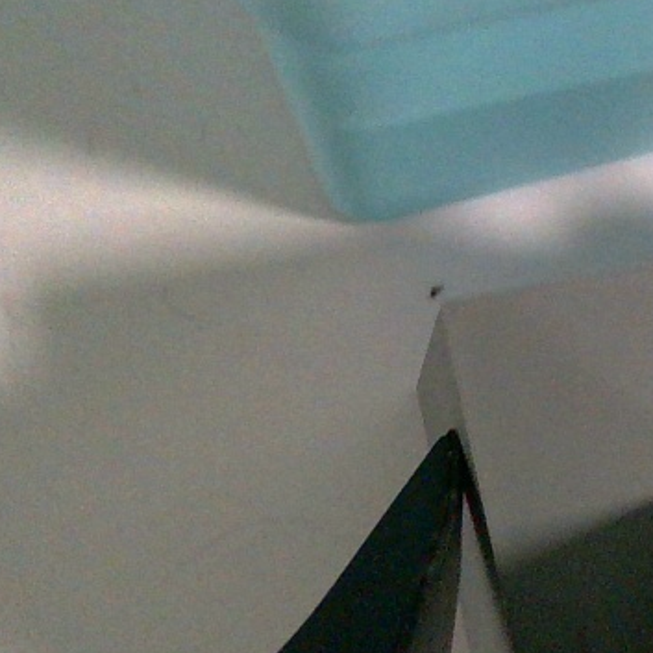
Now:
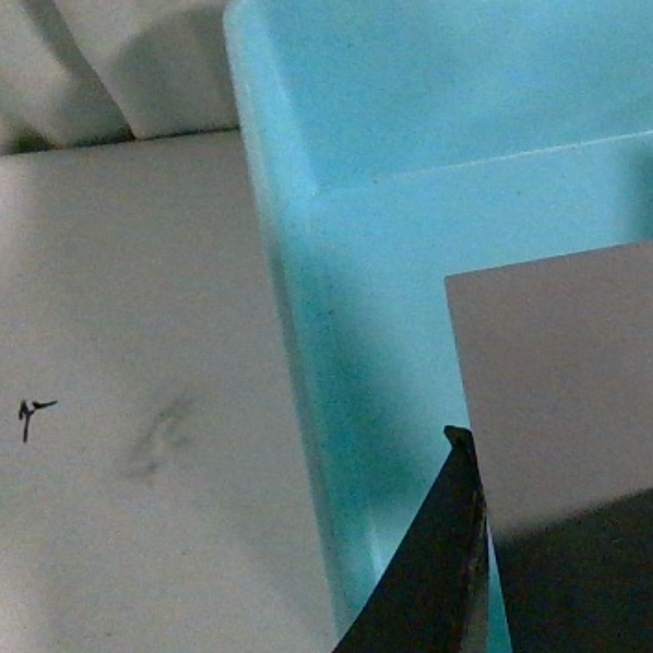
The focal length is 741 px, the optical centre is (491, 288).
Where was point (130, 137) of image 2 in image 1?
out of view
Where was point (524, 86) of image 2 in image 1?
out of view
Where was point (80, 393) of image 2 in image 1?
out of view
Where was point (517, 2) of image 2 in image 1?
out of view
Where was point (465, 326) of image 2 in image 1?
moved
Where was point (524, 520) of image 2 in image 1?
moved
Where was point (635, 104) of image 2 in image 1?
out of view
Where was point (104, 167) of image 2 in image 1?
out of view
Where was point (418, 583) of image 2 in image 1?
on the gripper
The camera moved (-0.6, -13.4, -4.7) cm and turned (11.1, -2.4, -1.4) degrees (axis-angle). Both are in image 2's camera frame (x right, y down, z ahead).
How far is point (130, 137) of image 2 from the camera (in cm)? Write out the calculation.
Same point in image 1: out of view, so can't triangulate
Estimated depth ≈ 30.7 cm
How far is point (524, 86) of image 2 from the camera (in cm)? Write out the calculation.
Same point in image 1: out of view, so can't triangulate
Estimated depth ≈ 28.4 cm
